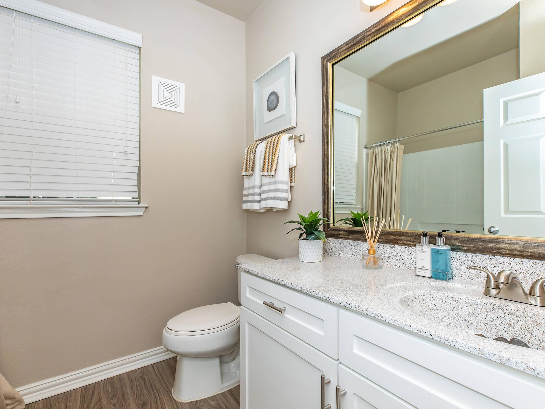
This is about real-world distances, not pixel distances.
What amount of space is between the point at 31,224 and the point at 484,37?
7.45 ft

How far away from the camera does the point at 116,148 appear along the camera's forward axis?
182cm

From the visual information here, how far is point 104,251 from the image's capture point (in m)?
1.78

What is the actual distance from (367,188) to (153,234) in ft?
4.60

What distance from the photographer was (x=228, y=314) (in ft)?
5.40

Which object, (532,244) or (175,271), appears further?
(175,271)

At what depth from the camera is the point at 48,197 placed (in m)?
1.62

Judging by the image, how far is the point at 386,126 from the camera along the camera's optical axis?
1292 mm

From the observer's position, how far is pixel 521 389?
0.49 meters

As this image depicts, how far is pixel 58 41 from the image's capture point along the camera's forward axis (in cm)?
166

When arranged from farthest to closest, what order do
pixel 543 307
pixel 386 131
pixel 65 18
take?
pixel 65 18, pixel 386 131, pixel 543 307

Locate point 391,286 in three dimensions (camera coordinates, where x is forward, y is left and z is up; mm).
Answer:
(945, -395, -274)

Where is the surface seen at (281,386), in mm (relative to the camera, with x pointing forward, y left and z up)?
(1057, -35, -677)

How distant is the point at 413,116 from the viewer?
3.93 feet

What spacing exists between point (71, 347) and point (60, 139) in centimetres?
120

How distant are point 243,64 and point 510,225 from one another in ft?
6.99

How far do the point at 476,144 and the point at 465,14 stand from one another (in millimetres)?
496

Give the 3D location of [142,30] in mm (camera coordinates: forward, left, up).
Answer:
(1896, 859, 1151)

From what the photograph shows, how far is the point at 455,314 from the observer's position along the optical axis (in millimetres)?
848

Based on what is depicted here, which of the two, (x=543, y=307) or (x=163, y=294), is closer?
(x=543, y=307)

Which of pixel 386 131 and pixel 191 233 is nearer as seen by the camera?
pixel 386 131

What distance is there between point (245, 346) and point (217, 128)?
1.55 meters

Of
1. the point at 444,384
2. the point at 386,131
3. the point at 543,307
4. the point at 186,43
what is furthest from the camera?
the point at 186,43
